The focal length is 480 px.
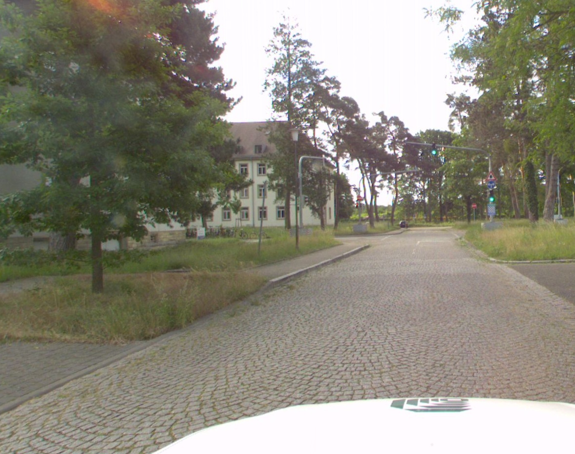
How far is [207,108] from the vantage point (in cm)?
1014

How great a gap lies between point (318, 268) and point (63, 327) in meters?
9.21

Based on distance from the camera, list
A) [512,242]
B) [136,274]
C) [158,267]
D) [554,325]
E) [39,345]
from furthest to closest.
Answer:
1. [512,242]
2. [158,267]
3. [136,274]
4. [39,345]
5. [554,325]

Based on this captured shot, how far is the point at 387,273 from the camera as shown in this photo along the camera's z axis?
12.9m

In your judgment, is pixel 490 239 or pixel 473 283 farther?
pixel 490 239

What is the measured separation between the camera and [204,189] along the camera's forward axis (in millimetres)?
12861

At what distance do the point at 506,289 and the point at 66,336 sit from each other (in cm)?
773

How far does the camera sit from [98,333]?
316 inches

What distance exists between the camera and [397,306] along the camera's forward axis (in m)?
8.05

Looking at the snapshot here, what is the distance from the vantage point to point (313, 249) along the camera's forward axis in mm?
23468

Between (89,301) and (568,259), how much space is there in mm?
13268

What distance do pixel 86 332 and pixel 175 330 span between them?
3.91 feet

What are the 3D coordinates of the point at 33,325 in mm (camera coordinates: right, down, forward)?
(-3666, 1471, 8740)

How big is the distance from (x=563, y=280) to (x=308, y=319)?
6.27 meters

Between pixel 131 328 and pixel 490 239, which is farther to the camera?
pixel 490 239

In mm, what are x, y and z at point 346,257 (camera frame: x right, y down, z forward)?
(2763, 1358, 21546)

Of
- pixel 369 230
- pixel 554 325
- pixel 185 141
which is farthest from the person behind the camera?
pixel 369 230

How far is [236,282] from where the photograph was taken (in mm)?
11019

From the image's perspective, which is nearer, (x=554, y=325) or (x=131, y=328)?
(x=554, y=325)

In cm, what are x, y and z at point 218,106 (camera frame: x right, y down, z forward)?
(-121, -233, 1008)

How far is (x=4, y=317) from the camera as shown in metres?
9.10

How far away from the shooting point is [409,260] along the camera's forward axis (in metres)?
17.0

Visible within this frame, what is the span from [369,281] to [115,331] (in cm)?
578
